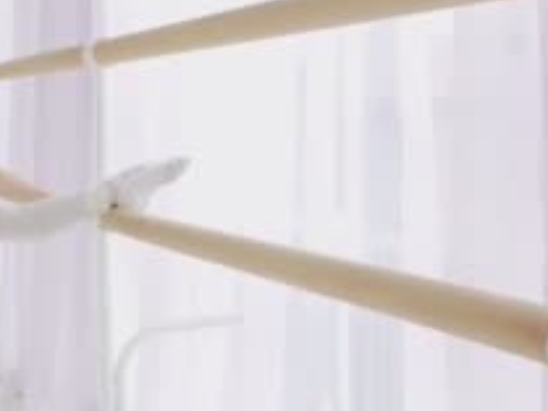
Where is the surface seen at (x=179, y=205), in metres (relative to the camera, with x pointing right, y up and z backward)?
(-0.16, 0.00, -2.46)

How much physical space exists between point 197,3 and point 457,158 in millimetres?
1046

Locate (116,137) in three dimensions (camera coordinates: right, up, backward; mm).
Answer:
(-295, 129, -2737)

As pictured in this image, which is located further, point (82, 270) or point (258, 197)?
point (82, 270)

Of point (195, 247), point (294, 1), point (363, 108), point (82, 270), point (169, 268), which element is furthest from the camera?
point (82, 270)

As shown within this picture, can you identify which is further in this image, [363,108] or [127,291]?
[127,291]

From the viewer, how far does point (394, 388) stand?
2047 millimetres

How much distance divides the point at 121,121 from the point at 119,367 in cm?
71

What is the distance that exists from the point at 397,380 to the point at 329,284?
0.84m

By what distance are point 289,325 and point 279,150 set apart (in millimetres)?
275

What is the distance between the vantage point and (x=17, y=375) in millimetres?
3636

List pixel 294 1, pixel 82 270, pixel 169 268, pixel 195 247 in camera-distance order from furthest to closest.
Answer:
pixel 82 270
pixel 169 268
pixel 195 247
pixel 294 1

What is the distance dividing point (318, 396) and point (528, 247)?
28.3 inches

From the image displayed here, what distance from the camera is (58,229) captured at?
6.30 ft

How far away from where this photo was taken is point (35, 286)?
348cm

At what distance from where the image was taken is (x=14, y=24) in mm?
3866

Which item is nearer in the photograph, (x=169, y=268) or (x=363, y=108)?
(x=363, y=108)

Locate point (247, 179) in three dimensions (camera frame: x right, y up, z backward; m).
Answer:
(-0.04, 0.04, -2.32)

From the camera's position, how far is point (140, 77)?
272cm

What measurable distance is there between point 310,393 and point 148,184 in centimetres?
52

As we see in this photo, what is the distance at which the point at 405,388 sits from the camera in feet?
5.76

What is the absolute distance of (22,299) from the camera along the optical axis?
365 cm

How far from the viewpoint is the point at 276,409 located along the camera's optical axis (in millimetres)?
2291
